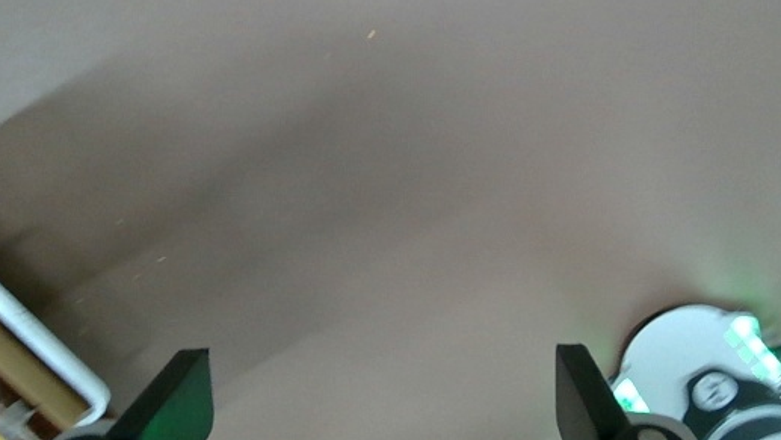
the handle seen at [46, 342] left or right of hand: left
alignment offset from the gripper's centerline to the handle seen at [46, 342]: left: 28.0 cm / down: 12.6 cm
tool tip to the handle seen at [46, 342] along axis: 27.5 cm
